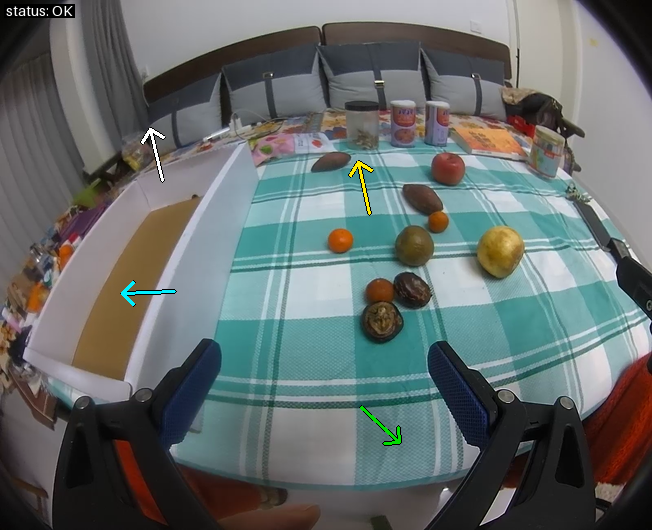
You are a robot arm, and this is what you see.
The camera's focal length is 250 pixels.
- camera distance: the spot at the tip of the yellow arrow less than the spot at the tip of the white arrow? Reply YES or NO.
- YES.
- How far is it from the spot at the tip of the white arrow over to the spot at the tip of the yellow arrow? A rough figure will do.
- About 150cm.
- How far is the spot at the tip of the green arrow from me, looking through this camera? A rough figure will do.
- About 17cm.
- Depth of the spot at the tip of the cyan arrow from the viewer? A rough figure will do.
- About 33cm.
